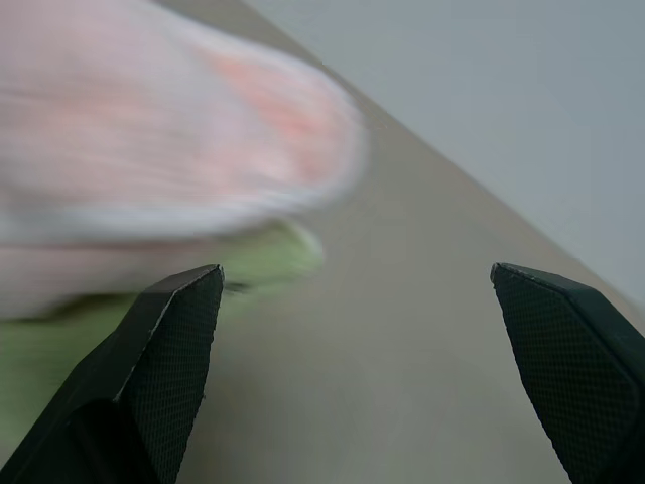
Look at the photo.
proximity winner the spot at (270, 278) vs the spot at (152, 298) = The spot at (152, 298).
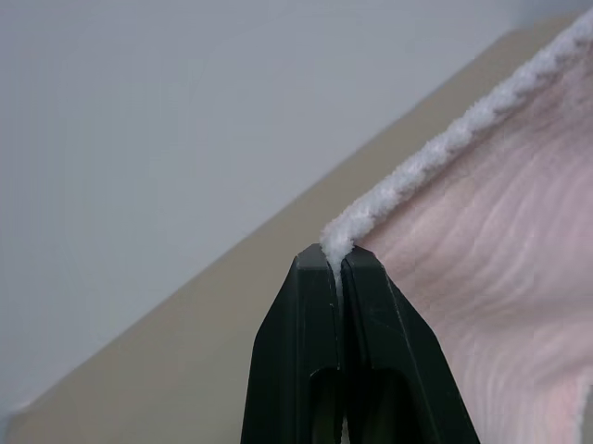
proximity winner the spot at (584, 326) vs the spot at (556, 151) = The spot at (556, 151).
